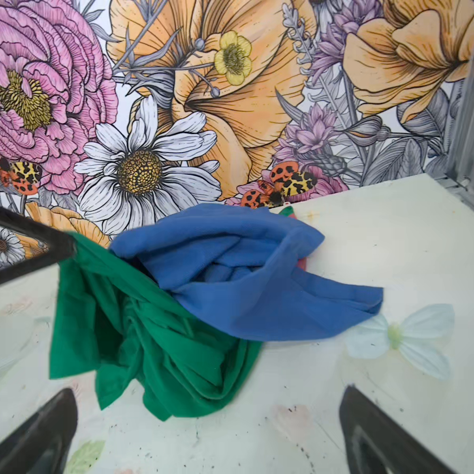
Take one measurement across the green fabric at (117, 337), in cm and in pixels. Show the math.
Actual size ≈ 18.9 cm
Edge pixels: (57, 301), (227, 403)
Apparent size = √((227 − 57)² + (403 − 301)²) = 198 px
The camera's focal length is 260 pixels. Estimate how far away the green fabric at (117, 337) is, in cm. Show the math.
Distance = focal length × actual size / apparent size = 260 × 18.9 / 198 = 24.8 cm
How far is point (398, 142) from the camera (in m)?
0.475
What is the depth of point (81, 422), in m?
0.314
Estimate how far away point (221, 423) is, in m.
0.268
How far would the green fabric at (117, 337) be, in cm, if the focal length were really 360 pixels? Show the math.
Distance = focal length × actual size / apparent size = 360 × 18.9 / 198 = 34.4 cm
